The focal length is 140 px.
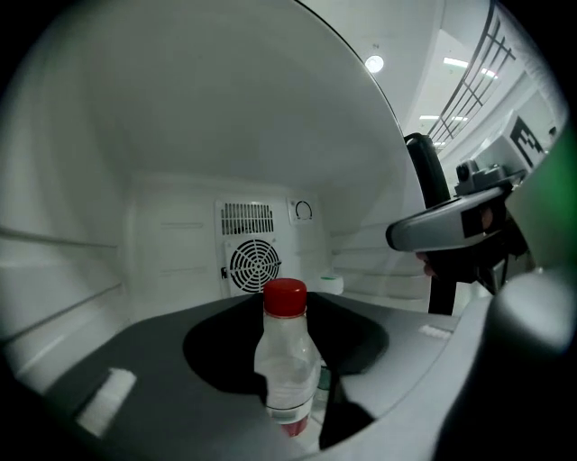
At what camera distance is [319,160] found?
178mm

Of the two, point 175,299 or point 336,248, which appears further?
point 336,248

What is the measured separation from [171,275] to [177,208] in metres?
0.09

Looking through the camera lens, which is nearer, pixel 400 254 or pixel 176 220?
pixel 176 220

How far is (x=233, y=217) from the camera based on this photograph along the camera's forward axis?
0.652ft

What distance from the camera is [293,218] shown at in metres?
0.27

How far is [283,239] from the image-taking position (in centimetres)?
24.5

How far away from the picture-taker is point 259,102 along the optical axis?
84 millimetres

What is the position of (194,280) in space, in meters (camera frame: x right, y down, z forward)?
(-0.119, 0.070, 0.154)

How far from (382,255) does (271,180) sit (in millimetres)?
234

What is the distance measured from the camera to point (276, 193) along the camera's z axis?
0.25m

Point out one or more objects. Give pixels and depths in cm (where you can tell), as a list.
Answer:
- dial (305,210): 28.8 cm
- white fridge (179,135): 9.4 cm
- clear bottle (287,356)
- red cap (285,296): 9.0 cm
- round fan grille (254,264): 19.6 cm

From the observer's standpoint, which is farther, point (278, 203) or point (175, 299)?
point (278, 203)

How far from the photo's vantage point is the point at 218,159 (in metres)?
0.14

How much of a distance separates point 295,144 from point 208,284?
209mm

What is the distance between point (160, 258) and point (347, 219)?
0.32 metres

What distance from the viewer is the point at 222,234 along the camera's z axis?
0.610ft

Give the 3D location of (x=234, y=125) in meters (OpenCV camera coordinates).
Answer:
(-0.045, -0.093, 0.103)
